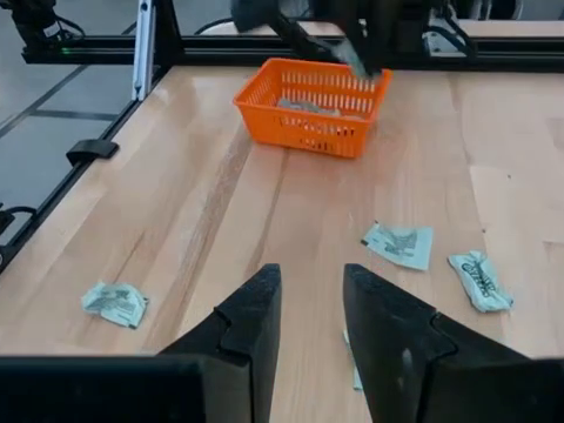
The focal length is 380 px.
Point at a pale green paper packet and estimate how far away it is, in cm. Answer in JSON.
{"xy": [474, 268], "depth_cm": 30.1}
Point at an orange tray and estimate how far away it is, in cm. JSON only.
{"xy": [322, 84], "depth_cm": 46.5}
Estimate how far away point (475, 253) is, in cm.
31.1
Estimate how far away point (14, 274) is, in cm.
33.7
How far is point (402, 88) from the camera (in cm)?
51.0
